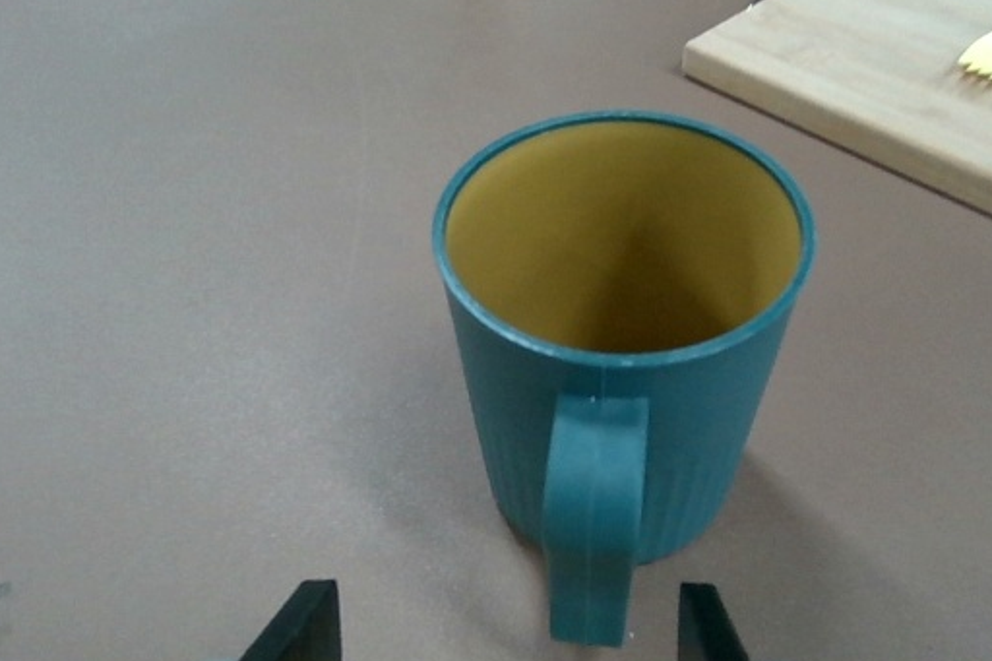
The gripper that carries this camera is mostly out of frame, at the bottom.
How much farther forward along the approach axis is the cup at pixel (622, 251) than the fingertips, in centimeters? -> roughly 6.2 cm
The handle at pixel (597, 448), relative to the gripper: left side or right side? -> right
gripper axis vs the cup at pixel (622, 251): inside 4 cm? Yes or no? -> no
